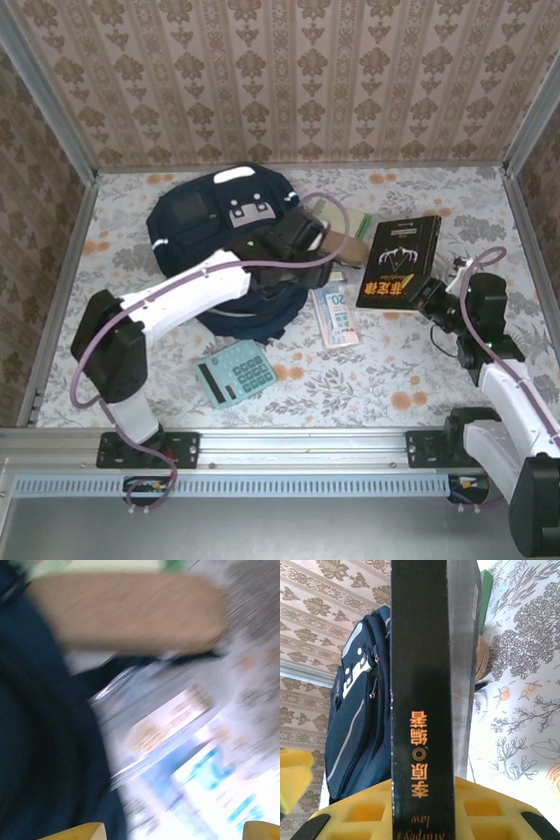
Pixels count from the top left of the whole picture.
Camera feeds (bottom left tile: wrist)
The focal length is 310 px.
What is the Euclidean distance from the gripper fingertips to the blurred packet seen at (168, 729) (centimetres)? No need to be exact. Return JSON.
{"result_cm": 17}

